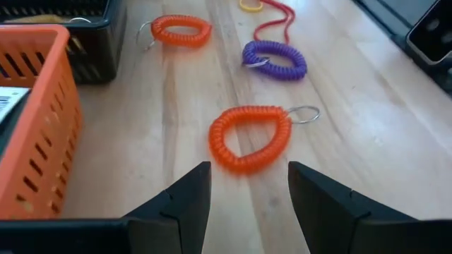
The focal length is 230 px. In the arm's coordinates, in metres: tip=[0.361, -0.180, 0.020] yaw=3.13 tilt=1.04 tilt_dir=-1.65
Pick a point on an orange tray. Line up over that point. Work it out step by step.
Orange tray: pixel (38, 154)
Where the gripper would land: (241, 190)
Error right in the picture ≈ -0.085 m
Error up in the picture ≈ -0.007 m, after correcting for the viewing angle (in raw pixels, the point is above the landing spot)
Picture right, in the arm's axes = (cos(yaw), sin(yaw)) = (cos(3.13), sin(3.13)) = (-1.000, 0.012)
Picture up, in the arm's axes = (-sin(yaw), cos(yaw)) = (-0.012, -1.000)
Move = error right × picture right + error up × picture up = -0.085 × (-1.000, 0.012) + (-0.007) × (-0.012, -1.000) = (0.085, 0.006) m
New position = tip + move = (0.361, -0.180) + (0.085, 0.006) = (0.446, -0.174) m
Length of the move = √(0.085² + 0.006²) = 0.085 m
Already lined up (within 0.02 m)? 0.085 ≥ 0.02, so no
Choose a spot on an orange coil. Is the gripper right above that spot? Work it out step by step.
Orange coil: pixel (193, 41)
Where the gripper would land: (241, 190)
Error right in the picture ≈ -0.038 m
Error up in the picture ≈ 0.129 m
Picture right, in the arm's axes = (cos(yaw), sin(yaw)) = (cos(3.13), sin(3.13)) = (-1.000, 0.012)
Picture up, in the arm's axes = (-sin(yaw), cos(yaw)) = (-0.012, -1.000)
Move = error right × picture right + error up × picture up = -0.038 × (-1.000, 0.012) + 0.129 × (-0.012, -1.000) = (0.036, -0.129) m
New position = tip + move = (0.361, -0.180) + (0.036, -0.129) = (0.397, -0.309) m
Length of the move = √(0.036² + (-0.129)²) = 0.134 m
Lined up (within 0.02 m)? 0.134 ≥ 0.02, so no
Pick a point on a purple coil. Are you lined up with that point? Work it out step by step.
Purple coil: pixel (284, 73)
Where the gripper would land: (241, 190)
Error right in the picture ≈ 0.037 m
Error up in the picture ≈ 0.094 m
Picture right, in the arm's axes = (cos(yaw), sin(yaw)) = (cos(3.13), sin(3.13)) = (-1.000, 0.012)
Picture up, in the arm's axes = (-sin(yaw), cos(yaw)) = (-0.012, -1.000)
Move = error right × picture right + error up × picture up = 0.037 × (-1.000, 0.012) + 0.094 × (-0.012, -1.000) = (-0.038, -0.094) m
New position = tip + move = (0.361, -0.180) + (-0.038, -0.094) = (0.323, -0.274) m
Length of the move = √((-0.038)² + (-0.094)²) = 0.101 m
Lined up (within 0.02 m)? 0.101 ≥ 0.02, so no
